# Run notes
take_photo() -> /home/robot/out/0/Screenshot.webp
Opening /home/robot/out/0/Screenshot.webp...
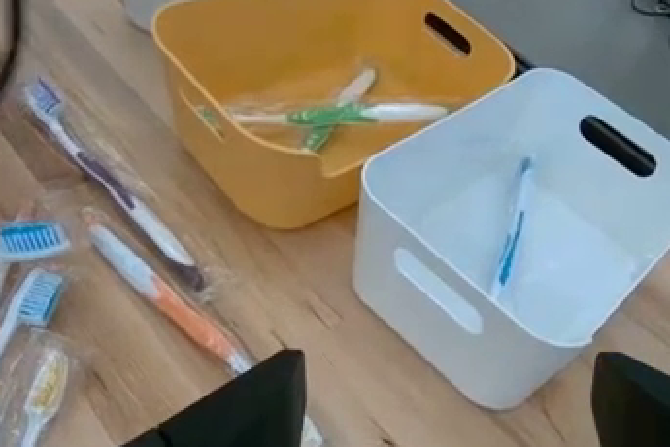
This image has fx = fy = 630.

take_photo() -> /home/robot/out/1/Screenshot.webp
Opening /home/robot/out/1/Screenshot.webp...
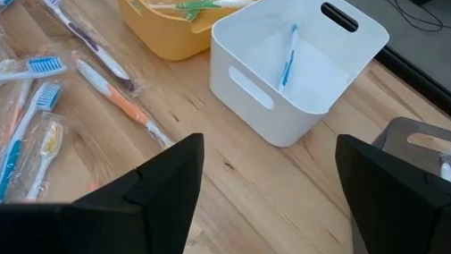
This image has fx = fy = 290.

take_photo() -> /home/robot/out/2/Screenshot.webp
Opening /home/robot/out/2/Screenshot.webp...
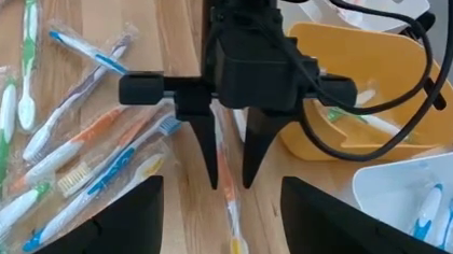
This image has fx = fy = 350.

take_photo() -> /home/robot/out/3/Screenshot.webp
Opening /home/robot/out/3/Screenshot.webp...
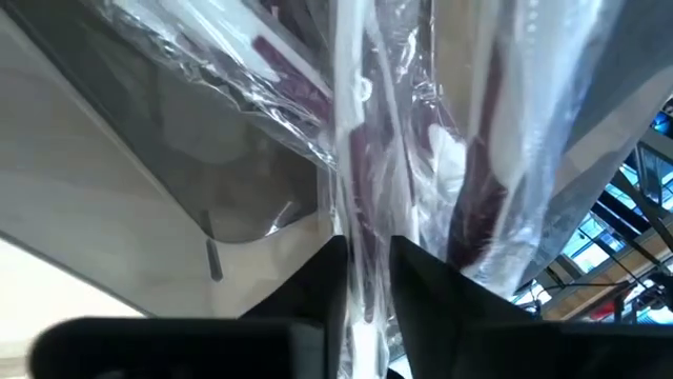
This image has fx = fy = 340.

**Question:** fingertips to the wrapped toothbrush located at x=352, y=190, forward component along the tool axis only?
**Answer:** 0.6 cm along the approach axis.

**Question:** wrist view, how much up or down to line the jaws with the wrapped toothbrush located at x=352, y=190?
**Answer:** Jog 1.8 cm up.

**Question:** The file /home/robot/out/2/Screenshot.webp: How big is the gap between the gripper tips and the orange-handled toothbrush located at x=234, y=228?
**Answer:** 21.7 cm from the fingertips.

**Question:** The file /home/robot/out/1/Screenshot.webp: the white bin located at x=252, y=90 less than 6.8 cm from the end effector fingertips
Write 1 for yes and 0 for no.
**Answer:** 0

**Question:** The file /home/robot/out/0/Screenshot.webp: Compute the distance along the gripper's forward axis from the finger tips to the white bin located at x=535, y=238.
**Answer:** Approximately 30.1 cm.

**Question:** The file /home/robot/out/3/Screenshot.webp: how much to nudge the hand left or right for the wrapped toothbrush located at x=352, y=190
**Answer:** 0.6 cm to the left, approximately.

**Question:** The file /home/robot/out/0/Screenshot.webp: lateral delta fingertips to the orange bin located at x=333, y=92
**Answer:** Best guess: 5.4 cm to the left.

